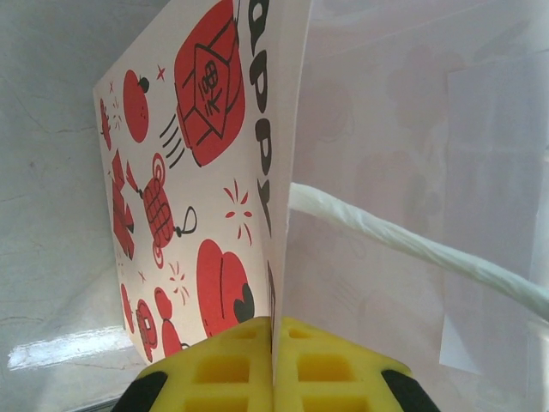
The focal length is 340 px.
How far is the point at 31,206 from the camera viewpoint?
0.259 meters

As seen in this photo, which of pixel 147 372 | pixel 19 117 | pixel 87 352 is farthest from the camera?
pixel 87 352

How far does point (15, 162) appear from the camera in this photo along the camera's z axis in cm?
25.3

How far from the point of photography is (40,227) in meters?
0.262

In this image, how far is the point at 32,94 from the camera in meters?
0.257

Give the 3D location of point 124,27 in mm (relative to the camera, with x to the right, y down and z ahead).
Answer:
(-127, -158, 292)

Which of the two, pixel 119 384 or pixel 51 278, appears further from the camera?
pixel 119 384

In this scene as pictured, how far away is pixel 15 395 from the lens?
0.838 feet

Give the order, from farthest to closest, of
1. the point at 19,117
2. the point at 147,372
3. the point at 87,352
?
the point at 87,352, the point at 19,117, the point at 147,372

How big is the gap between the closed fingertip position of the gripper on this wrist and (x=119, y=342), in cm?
25.6

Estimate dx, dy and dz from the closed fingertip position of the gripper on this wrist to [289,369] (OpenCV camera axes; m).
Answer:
(0.003, -0.004, -0.029)

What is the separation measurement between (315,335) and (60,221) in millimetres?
263

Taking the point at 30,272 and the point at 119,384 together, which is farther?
the point at 119,384

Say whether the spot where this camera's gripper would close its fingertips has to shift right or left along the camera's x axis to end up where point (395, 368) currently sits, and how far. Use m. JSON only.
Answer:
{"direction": "right", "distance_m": 0.023}

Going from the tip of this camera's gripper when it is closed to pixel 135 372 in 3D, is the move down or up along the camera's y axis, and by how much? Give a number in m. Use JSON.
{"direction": "down", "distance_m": 0.115}

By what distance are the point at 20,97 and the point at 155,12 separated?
138 mm

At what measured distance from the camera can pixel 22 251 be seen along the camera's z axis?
25.6 cm

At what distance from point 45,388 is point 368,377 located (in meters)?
0.306

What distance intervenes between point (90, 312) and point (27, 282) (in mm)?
53

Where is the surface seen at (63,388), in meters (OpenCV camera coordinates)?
(-0.168, 0.148, 0.272)

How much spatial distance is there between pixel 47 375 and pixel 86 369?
27mm

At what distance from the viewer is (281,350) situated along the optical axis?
2.75 inches

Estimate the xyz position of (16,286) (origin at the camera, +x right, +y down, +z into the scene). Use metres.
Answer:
(-0.193, 0.060, 0.254)

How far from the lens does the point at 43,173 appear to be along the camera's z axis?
0.262 metres

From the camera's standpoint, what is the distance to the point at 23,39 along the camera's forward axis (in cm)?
25.4

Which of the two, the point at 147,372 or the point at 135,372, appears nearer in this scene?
the point at 147,372

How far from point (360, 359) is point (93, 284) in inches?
10.84
